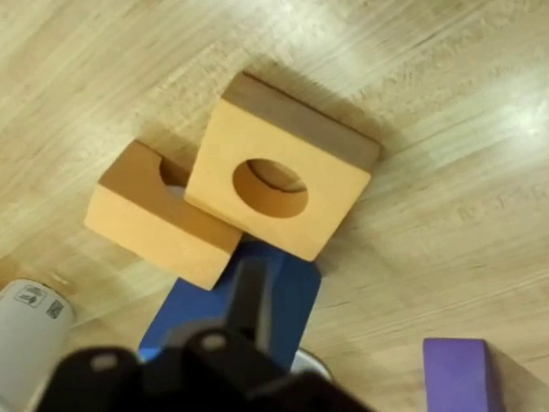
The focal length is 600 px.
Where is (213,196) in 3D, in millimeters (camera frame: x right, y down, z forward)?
(-30, -5, 302)

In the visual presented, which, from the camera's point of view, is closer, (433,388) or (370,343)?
(433,388)

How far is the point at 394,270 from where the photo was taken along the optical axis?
32.7 cm

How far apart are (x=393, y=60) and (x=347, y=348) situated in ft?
0.70

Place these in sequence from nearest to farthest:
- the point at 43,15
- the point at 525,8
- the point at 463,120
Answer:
the point at 525,8
the point at 463,120
the point at 43,15

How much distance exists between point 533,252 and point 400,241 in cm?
6.7

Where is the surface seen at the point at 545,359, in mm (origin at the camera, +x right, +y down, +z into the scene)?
(157, 89, 333)

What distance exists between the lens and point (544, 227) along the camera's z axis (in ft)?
0.90

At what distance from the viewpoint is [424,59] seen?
24.0cm

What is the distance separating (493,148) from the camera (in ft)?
0.84

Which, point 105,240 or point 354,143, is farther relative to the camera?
point 105,240

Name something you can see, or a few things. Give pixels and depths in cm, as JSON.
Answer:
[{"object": "yellow arched block", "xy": [161, 219], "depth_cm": 30.3}, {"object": "blue block", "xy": [294, 285], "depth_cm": 32.6}]

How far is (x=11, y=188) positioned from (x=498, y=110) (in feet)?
0.99

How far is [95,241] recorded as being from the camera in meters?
0.41

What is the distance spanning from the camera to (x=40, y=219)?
40.7 centimetres

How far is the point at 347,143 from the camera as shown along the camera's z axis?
265mm

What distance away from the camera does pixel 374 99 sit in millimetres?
261

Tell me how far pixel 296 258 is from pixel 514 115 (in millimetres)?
143
